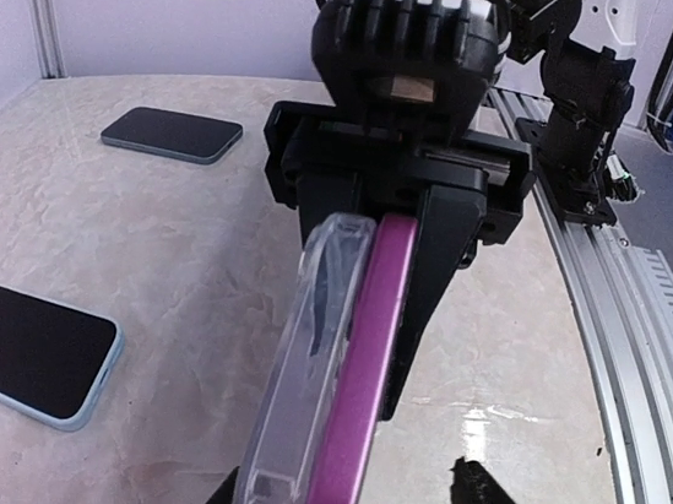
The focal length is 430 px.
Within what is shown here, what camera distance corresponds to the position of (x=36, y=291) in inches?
10.23

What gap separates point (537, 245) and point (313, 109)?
0.255 meters

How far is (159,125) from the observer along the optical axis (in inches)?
16.31

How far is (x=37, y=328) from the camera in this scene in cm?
22.4

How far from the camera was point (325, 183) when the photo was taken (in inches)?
5.58

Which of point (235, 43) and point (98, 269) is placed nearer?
point (98, 269)

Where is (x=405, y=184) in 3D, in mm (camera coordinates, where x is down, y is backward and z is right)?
(-22, -139, 22)

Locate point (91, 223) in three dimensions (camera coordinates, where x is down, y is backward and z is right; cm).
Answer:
(-2.4, -31.4, -20.0)

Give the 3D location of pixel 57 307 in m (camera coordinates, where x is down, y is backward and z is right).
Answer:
(0.033, -0.237, -0.180)

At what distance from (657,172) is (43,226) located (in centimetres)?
69.7

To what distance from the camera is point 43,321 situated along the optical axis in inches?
8.99

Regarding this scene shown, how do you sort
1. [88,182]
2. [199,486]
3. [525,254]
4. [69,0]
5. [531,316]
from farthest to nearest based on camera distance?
[69,0] → [88,182] → [525,254] → [531,316] → [199,486]

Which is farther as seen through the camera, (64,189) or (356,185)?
(64,189)

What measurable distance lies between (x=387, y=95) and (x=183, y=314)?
214 mm

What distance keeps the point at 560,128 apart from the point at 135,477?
45.2cm

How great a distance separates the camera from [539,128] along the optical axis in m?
0.480

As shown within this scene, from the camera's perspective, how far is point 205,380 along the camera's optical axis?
0.744ft

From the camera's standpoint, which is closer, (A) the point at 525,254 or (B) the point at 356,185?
(B) the point at 356,185

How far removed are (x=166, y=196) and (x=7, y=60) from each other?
1.573ft

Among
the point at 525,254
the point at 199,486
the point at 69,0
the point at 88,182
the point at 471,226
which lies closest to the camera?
the point at 471,226

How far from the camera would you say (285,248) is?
1.010 feet

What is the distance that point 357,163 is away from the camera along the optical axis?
141 mm

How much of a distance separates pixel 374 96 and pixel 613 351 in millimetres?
270
